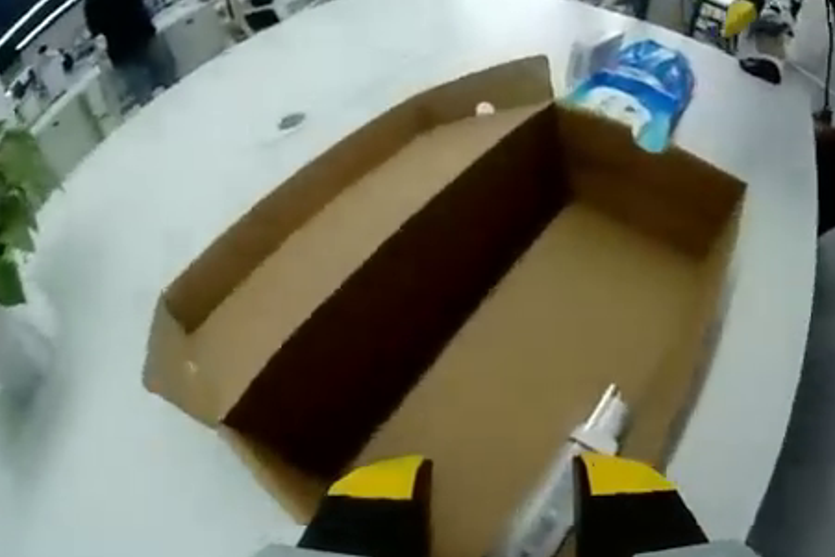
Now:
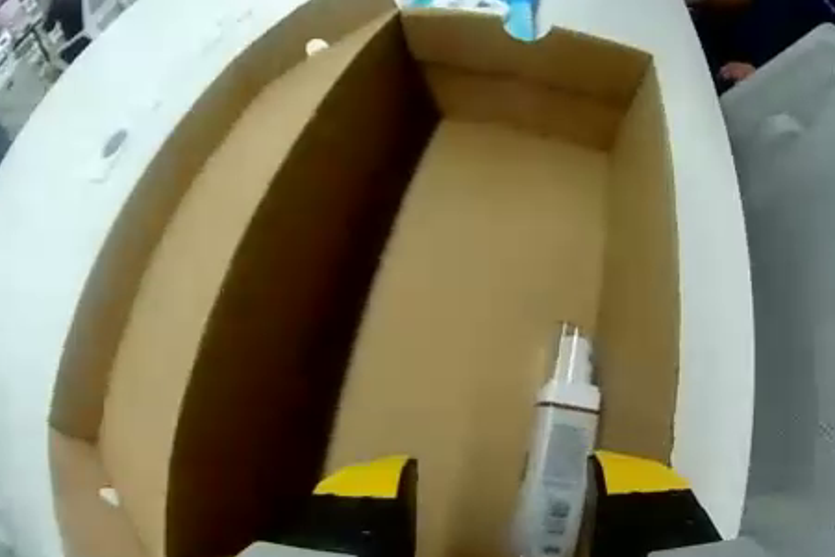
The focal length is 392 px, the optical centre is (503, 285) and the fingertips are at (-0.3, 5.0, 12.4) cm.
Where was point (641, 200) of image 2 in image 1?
[703, 306]
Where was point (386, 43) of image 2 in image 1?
[537, 127]
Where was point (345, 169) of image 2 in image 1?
[480, 217]
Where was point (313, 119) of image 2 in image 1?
[468, 171]
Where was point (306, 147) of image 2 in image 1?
[457, 190]
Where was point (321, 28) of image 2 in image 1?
[490, 95]
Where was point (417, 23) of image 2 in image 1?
[566, 116]
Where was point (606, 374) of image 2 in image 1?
[630, 434]
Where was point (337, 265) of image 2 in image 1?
[449, 291]
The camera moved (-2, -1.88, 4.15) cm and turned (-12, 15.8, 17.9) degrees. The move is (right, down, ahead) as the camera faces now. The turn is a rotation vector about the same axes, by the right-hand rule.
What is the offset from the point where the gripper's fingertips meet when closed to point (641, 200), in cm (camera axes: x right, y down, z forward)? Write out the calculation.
In image 1: (703, 306)
Lens distortion: too large to triangulate
Estimated depth ≈ 17.7 cm
Right of the camera ≈ 6.6 cm
Down from the camera ≈ -4.1 cm
Offset = (right, down, depth) - fingertips = (6.6, -4.1, 17.7) - (-0.3, 5.0, 12.4) = (6.9, -9.1, 5.3) cm
Would closing now pinch that exact spot? no
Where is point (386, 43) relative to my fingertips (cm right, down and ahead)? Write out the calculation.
In image 1: (537, 127)
Lens distortion: too large to triangulate
Estimated depth ≈ 17.8 cm
Right of the camera ≈ -6.4 cm
Down from the camera ≈ -13.3 cm
Offset = (right, down, depth) - fingertips = (-6.4, -13.3, 17.8) - (-0.3, 5.0, 12.4) = (-6.1, -18.3, 5.4) cm
Would closing now pinch that exact spot? no
